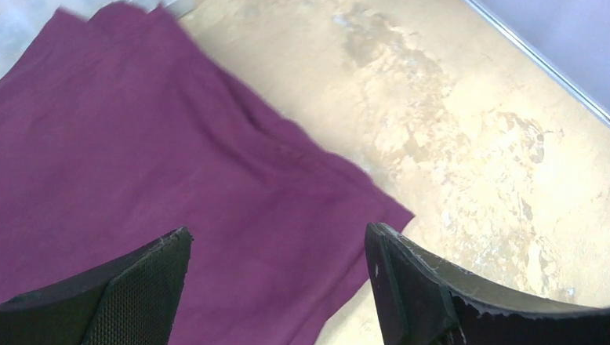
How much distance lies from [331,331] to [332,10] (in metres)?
0.35

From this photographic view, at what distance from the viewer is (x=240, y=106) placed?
0.899 feet

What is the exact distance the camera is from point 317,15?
1.312ft

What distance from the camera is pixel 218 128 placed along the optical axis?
0.27 metres

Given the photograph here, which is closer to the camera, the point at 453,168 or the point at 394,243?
the point at 394,243

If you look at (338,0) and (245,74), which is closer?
(245,74)

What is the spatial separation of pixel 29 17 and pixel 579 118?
0.62 m

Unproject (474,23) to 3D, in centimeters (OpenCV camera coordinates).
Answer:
(22.0, -19.3, 43.6)

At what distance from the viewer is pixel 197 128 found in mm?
272

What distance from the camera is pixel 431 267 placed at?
0.10m

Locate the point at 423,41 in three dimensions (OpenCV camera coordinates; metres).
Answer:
(0.146, -0.161, 0.414)

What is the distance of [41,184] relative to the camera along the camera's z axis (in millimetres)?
244

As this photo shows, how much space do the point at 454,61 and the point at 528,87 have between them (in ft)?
0.33

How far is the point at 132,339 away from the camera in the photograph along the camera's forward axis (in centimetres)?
9.0

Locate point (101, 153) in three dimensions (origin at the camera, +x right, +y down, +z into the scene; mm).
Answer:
(-159, -15, 259)

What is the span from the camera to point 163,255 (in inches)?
4.41

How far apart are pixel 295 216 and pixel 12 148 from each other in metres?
0.21

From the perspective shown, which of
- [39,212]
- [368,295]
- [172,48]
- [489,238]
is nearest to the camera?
[39,212]

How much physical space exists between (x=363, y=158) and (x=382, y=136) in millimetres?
35

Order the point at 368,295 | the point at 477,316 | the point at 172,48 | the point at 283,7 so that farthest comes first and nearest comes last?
the point at 283,7 → the point at 368,295 → the point at 172,48 → the point at 477,316

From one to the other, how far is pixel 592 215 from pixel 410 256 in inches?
15.94

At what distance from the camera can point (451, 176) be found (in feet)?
1.20
